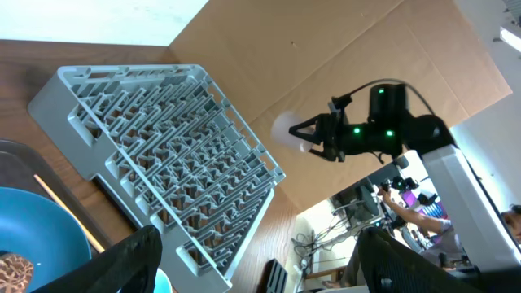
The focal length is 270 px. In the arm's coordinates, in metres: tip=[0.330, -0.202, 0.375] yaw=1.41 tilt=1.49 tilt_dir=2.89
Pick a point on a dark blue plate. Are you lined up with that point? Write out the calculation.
Dark blue plate: at (42, 235)
Spot straight below the gripper: below the picture
Error right in the picture ≈ -0.042 m
Error up in the picture ≈ 0.166 m
Picture right, in the arm's axes = (cos(yaw), sin(yaw)) = (cos(1.41), sin(1.41)) = (0.160, 0.987)
Picture up, in the arm's axes = (-sin(yaw), cos(yaw)) = (-0.987, 0.160)
Move = error right × picture right + error up × picture up = -0.042 × (0.160, 0.987) + 0.166 × (-0.987, 0.160) = (-0.171, -0.015) m
Target = tip + move = (0.330, -0.202) + (-0.171, -0.015) = (0.159, -0.217) m
Length of the move = √((-0.171)² + (-0.015)²) = 0.172 m
Lined up (within 0.02 m)? 0.172 ≥ 0.02, so no
